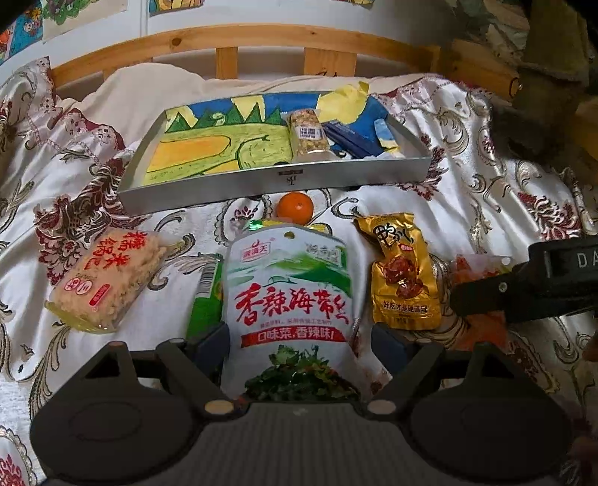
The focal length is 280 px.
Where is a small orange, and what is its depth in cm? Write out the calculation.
Position in the image: (295, 207)
Endpoints: (278, 202), (313, 212)
Span in pixels = √((313 − 278)² + (212 − 202)²) = 36 px
Physical span ≈ 3.4 cm
Distance = focal length × physical span ÷ span in pixels = 280 × 3.4 ÷ 36 = 26.4 cm
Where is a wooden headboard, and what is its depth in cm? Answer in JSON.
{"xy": [224, 41], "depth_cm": 41.9}
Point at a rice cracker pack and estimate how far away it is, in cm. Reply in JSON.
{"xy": [108, 276], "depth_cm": 17.0}
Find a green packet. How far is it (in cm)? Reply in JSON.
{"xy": [207, 299], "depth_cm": 16.8}
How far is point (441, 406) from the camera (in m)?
0.054
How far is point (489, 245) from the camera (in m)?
0.245
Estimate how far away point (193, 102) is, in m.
0.394
